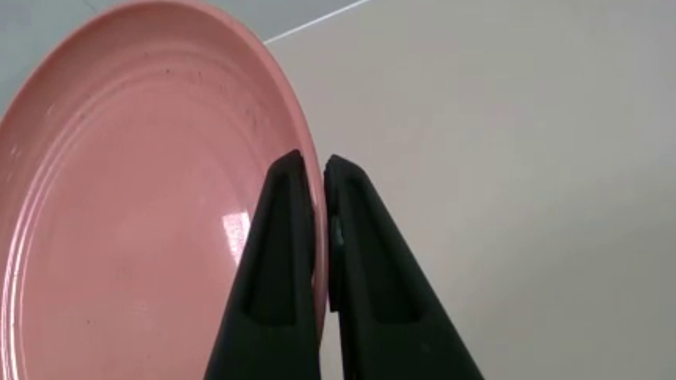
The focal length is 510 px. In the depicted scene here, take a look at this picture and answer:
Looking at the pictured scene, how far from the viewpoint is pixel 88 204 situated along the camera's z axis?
0.163m

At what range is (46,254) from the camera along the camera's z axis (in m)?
0.166

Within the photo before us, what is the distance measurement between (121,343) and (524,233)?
0.817 feet

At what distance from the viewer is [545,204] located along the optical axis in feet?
1.073

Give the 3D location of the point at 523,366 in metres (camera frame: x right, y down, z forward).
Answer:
(0.093, 0.090, 0.272)

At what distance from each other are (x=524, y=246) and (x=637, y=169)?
0.254ft

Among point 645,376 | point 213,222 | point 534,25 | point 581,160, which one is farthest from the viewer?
point 534,25

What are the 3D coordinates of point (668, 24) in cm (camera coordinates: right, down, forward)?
(22.5, -11.4, 37.1)

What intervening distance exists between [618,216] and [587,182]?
0.030 metres

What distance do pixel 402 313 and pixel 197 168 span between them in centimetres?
8.5

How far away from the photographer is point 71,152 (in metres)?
0.169

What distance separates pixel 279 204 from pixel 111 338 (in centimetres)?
8.7

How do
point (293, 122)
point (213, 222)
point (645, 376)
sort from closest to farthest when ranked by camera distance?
1. point (293, 122)
2. point (213, 222)
3. point (645, 376)

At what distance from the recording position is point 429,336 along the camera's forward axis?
0.249 ft

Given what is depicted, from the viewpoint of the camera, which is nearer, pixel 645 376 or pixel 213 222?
pixel 213 222

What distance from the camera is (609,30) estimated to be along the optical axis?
0.396 metres

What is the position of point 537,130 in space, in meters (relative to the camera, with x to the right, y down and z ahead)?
(0.136, -0.041, 0.367)

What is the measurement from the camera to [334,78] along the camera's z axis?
54.1cm

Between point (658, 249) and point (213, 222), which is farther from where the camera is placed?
point (658, 249)

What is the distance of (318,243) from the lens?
0.098 m

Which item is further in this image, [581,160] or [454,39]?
[454,39]

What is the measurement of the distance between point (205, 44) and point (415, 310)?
0.100 metres

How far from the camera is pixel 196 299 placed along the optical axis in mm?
138
